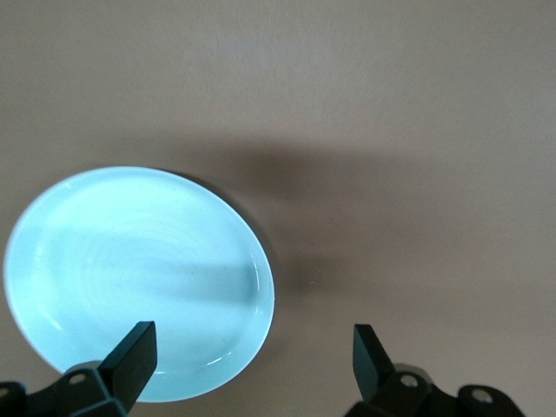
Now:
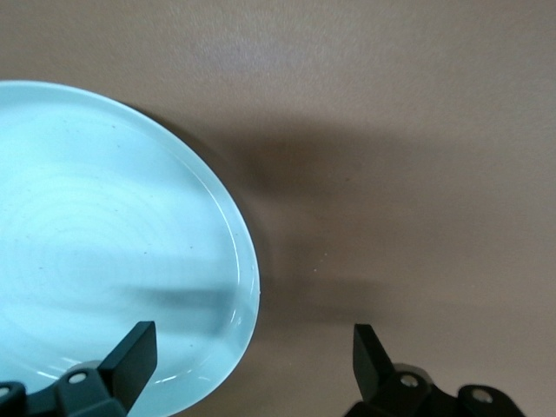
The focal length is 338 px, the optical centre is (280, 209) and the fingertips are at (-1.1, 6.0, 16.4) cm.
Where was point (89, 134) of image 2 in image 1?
[156, 194]
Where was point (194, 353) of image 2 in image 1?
[231, 339]
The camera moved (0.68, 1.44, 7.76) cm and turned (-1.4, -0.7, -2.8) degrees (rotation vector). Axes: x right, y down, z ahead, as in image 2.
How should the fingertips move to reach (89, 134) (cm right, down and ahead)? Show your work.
Same point in image 1: (156, 194)
Lens distortion: small
Without the rotation = (156, 194) rotated by (1.4, 0.7, 2.8) degrees = (162, 180)
Disparity in x = 162 − 89 = 73 px
Pixels from centre = 162 − 280 = -118 px
Depth = (focal length × move right − pixels from centre × move ahead) / disparity = (338 × 0.68 − (-118) × 7.76) / 73 = (229.84 − (-915.68)) / 73 = 1145.52 / 73 = 15.7 cm
Right of the camera ≈ -9.0 cm
Down from the camera ≈ -3.6 cm
Offset = (right, down, depth) − fingertips = (-9.0, -3.6, 15.7) − (-1.1, 6.0, 16.4) = (-7.9, -9.6, -0.7) cm
Between the fingers? no
